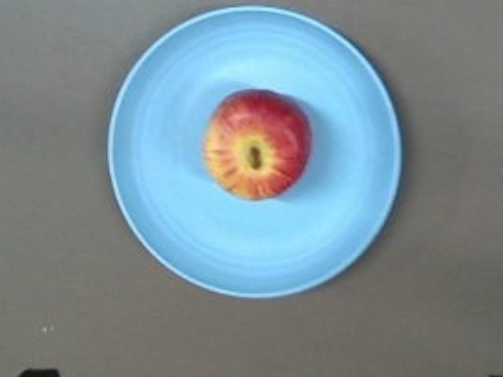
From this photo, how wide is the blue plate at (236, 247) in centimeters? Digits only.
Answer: 19.8
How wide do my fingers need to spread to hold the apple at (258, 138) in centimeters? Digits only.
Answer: 6.4
